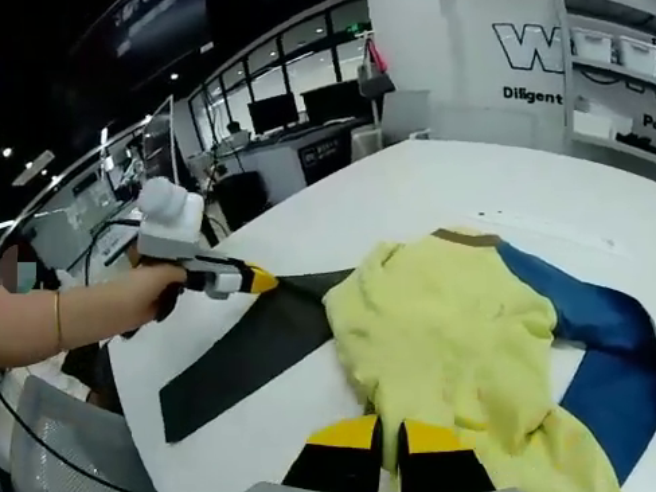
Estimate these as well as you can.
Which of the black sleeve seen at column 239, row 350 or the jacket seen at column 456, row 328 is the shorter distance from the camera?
the jacket
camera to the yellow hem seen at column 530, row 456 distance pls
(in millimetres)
117 millimetres
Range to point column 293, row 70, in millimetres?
3813 millimetres
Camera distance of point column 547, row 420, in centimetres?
12.5 centimetres
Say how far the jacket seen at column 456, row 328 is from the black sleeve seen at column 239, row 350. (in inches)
9.5 inches
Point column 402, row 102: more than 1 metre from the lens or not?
yes
